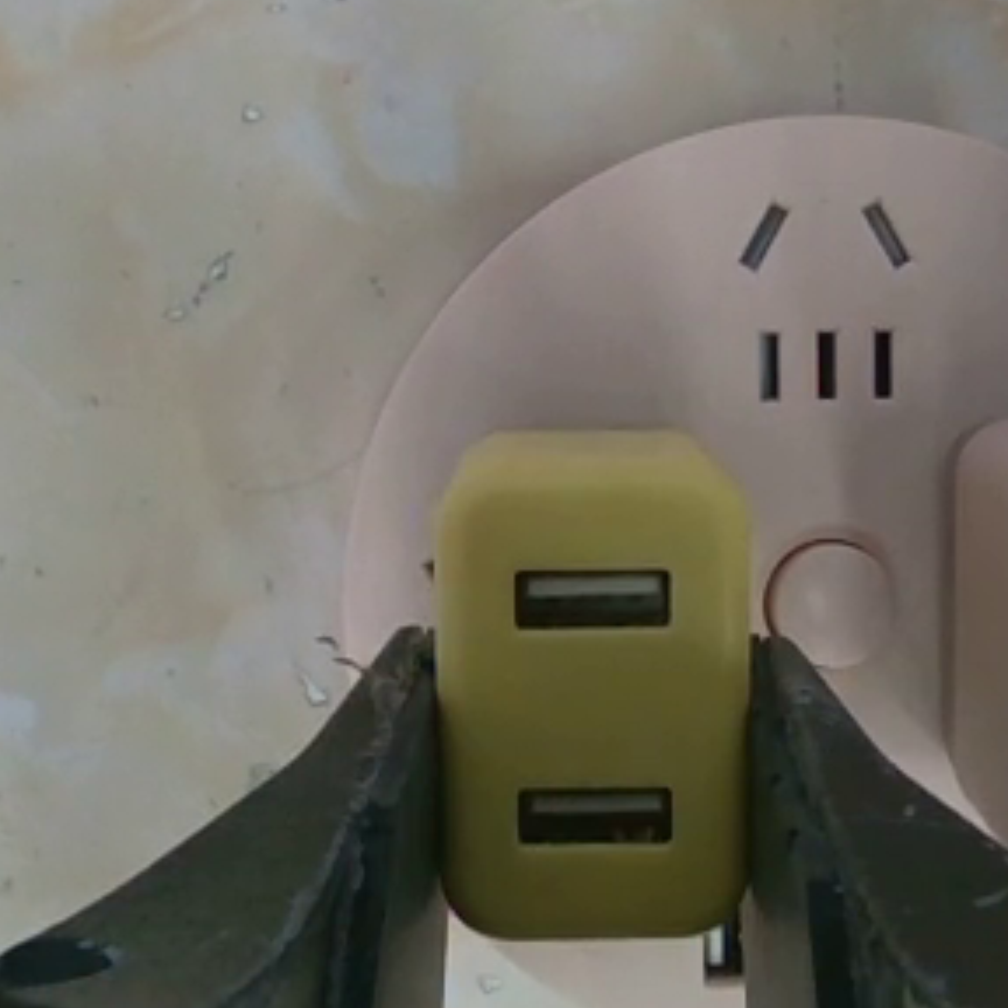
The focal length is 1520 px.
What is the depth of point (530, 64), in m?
0.193
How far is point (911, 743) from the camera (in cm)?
16.6
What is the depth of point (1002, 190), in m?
0.166
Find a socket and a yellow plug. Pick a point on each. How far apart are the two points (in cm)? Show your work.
Socket: at (820, 292), depth ≈ 16.5 cm
Yellow plug: at (593, 530), depth ≈ 12.2 cm
Offset in the image plane ≈ 3.5 cm
Depth offset = 16.5 - 12.2 = 4.3 cm
Straight-line distance = √(offset in the image plane² + depth offset²) = √(3.5² + 4.3²) = 5.5 cm
